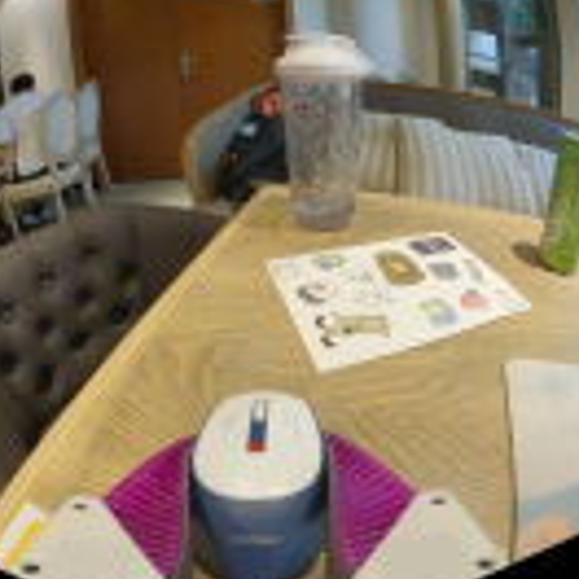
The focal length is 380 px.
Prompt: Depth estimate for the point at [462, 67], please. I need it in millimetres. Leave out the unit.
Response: 1925

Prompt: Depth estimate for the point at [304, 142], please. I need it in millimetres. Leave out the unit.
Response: 380

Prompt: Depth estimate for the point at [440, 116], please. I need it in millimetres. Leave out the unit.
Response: 1237

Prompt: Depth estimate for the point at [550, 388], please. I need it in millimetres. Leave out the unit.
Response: 224

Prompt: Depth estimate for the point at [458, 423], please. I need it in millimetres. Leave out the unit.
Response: 213

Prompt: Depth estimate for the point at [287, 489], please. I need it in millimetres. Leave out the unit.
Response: 105

